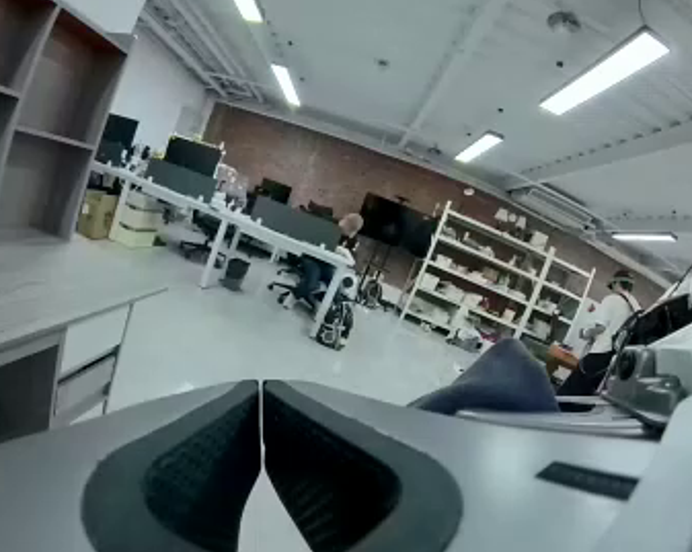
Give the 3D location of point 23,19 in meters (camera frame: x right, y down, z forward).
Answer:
(-0.633, -0.530, 0.274)

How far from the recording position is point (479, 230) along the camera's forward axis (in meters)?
5.109

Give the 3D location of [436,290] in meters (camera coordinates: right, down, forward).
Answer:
(1.444, 0.241, 5.108)

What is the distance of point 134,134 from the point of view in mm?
2449

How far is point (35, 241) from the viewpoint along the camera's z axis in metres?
0.506

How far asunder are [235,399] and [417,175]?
210.45 inches

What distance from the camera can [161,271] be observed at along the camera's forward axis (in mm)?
2516

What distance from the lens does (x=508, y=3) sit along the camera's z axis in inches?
64.27

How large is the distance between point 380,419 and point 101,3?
1.025 m

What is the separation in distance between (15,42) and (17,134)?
223 millimetres

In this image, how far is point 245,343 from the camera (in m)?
2.102

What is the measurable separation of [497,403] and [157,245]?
3757mm

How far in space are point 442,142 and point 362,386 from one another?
3.984 m

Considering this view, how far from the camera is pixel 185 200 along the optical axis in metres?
2.377

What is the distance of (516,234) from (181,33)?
234.05 inches

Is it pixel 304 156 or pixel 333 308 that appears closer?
pixel 333 308

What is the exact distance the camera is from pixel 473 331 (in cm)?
488.7

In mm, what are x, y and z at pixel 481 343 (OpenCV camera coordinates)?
(2070, 1039, 4799)

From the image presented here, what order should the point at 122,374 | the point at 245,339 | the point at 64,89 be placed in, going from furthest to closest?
the point at 245,339
the point at 122,374
the point at 64,89

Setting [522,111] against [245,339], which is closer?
[245,339]

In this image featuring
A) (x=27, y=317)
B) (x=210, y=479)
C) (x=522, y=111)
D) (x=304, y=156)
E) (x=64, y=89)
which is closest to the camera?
(x=210, y=479)

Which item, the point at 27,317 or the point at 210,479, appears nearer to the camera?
the point at 210,479

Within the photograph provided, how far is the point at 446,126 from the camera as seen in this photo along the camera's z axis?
4.061m
